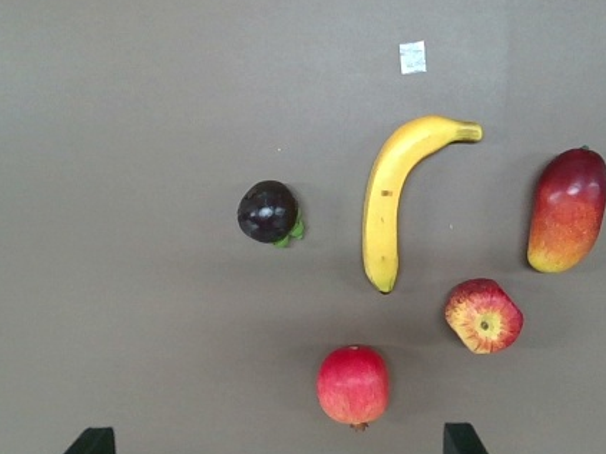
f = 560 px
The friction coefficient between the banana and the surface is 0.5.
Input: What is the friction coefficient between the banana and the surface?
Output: The friction coefficient between the banana and the surface is 0.5.
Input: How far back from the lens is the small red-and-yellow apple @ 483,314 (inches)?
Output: 20.5 inches.
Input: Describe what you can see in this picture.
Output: Several pieces of fruit or produce, including a banana and a dark round one with a green cap, lie spread out on a plain grey-brown surface with a small pale label nearby.
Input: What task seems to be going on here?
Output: Picking up pieces of produce
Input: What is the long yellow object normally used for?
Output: It is normally peeled and eaten as food.
